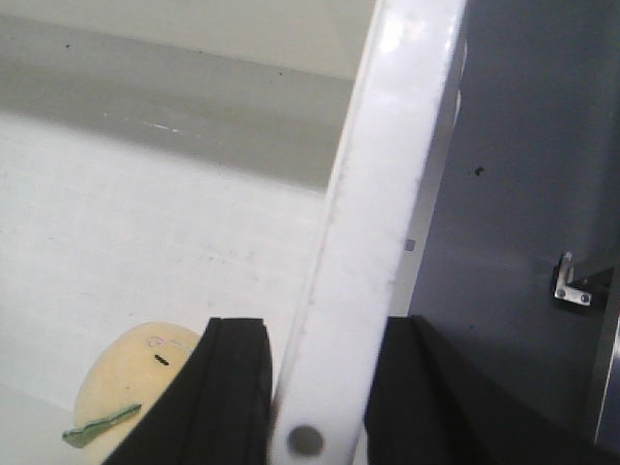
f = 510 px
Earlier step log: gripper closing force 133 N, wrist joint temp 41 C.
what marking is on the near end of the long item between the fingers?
a dark round spot
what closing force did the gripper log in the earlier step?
The gripper logged a closing force of 133 N.
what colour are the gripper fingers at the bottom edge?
black
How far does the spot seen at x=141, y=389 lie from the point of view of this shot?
31 cm
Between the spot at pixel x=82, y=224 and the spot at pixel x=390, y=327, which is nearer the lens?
The spot at pixel x=390, y=327
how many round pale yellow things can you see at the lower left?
just one
